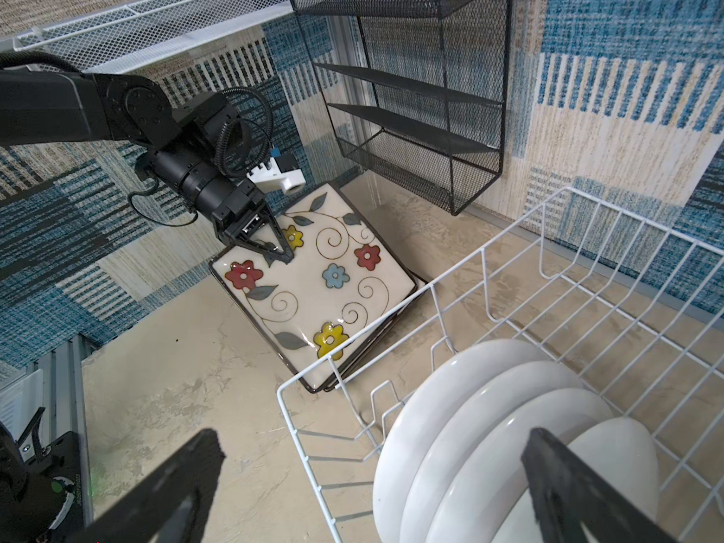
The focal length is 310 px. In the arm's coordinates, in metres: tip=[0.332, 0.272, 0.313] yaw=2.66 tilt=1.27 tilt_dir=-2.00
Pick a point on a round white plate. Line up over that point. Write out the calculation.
Round white plate: pixel (475, 365)
Spot straight below the gripper: (413, 536)
Error right in the image ≈ 0.057 m
Error up in the image ≈ 0.084 m
Image right, in the arm's axes = (cos(yaw), sin(yaw)) = (cos(2.66), sin(2.66)) = (-0.886, 0.463)
Image up, in the arm's axes = (-sin(yaw), cos(yaw)) = (-0.463, -0.886)
Move = error right · image right + error up · image up = 0.057 · (-0.886, 0.463) + 0.084 · (-0.463, -0.886) = (-0.089, -0.048) m
Goal = tip + move = (0.332, 0.272) + (-0.089, -0.048) = (0.243, 0.224) m
Length of the move = √((-0.089)² + (-0.048)²) = 0.101 m
Lined up before the move (within 0.02 m)? 0.101 ≥ 0.02, so no
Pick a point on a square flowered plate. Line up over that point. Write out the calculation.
Square flowered plate: pixel (308, 302)
Spot straight below the gripper: (413, 536)
Error right in the image ≈ -0.125 m
Error up in the image ≈ 0.256 m
Image right, in the arm's axes = (cos(yaw), sin(yaw)) = (cos(2.66), sin(2.66)) = (-0.886, 0.463)
Image up, in the arm's axes = (-sin(yaw), cos(yaw)) = (-0.463, -0.886)
Move = error right · image right + error up · image up = -0.125 · (-0.886, 0.463) + 0.256 · (-0.463, -0.886) = (-0.008, -0.285) m
Goal = tip + move = (0.332, 0.272) + (-0.008, -0.285) = (0.324, -0.013) m
Length of the move = √((-0.008)² + (-0.285)²) = 0.285 m
Lined up before the move (within 0.02 m)? 0.285 ≥ 0.02, so no
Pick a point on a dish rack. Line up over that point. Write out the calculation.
Dish rack: pixel (583, 305)
Spot straight below the gripper: (413, 536)
Error right in the image ≈ 0.251 m
Error up in the image ≈ 0.245 m
Image right, in the arm's axes = (cos(yaw), sin(yaw)) = (cos(2.66), sin(2.66)) = (-0.886, 0.463)
Image up, in the arm's axes = (-sin(yaw), cos(yaw)) = (-0.463, -0.886)
Move = error right · image right + error up · image up = 0.251 · (-0.886, 0.463) + 0.245 · (-0.463, -0.886) = (-0.336, -0.101) m
Goal = tip + move = (0.332, 0.272) + (-0.336, -0.101) = (-0.004, 0.171) m
Length of the move = √((-0.336)² + (-0.101)²) = 0.351 m
Lined up before the move (within 0.02 m)? 0.351 ≥ 0.02, so no
